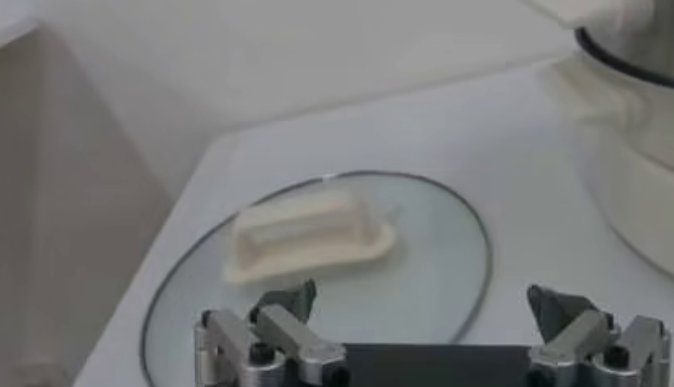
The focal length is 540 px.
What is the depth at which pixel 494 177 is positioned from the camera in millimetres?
488

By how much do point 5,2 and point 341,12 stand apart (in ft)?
1.325

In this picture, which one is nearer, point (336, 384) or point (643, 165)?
point (336, 384)

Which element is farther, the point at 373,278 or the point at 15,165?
the point at 15,165

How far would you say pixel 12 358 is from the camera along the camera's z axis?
1.029m

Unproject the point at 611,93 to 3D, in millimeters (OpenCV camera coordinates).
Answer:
(157, -57, 290)

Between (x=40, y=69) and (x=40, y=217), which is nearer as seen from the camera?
(x=40, y=69)

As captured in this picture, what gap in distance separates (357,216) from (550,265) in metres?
0.146

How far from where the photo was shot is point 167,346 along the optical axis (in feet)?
1.409

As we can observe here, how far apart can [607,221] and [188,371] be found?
1.055 ft

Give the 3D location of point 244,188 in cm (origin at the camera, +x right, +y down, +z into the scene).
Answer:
(-9.8, -0.6, 60.4)

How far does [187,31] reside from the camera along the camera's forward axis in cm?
68.5

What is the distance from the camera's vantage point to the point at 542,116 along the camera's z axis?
1.817 ft

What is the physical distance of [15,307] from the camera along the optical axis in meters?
0.959

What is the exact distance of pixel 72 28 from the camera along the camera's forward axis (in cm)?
69.7

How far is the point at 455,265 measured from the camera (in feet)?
1.324

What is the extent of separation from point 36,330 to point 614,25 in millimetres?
1024

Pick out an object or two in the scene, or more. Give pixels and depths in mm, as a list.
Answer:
- lid (417,235): 447 mm
